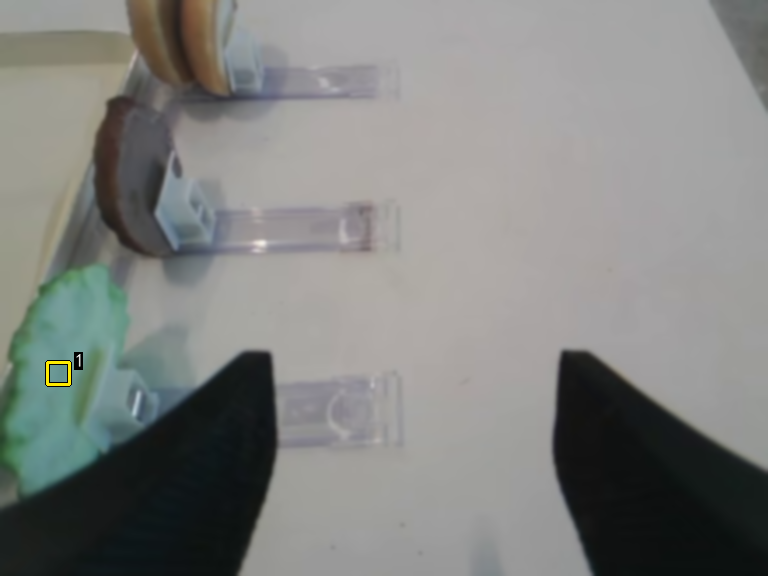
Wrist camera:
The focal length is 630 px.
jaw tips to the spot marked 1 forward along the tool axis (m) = 0.125
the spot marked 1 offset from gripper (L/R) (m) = left by 0.148
